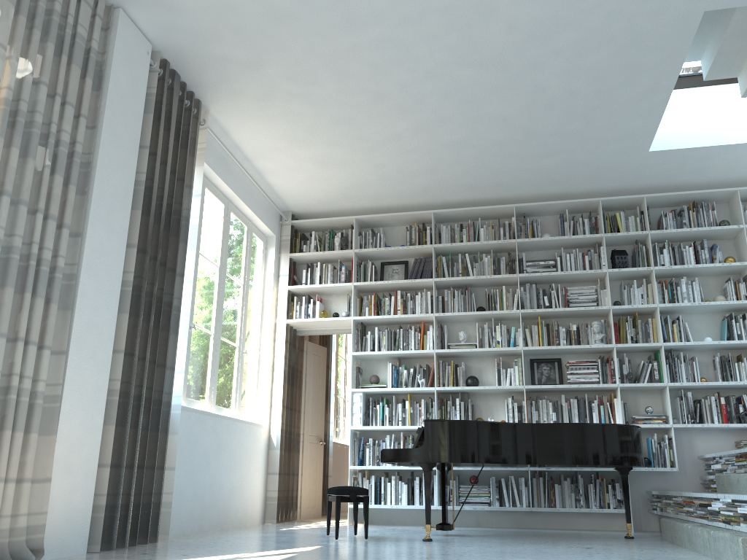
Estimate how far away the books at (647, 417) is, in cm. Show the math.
Edge pixels: (632, 417), (666, 417)
True size ≈ 31.8 cm
Size in the image = 666 − 632 = 34 px
Focal length ≈ 650 px
Depth = focal length × true size / size in the image = 650 × 31.8 / 34 = 607.9 cm
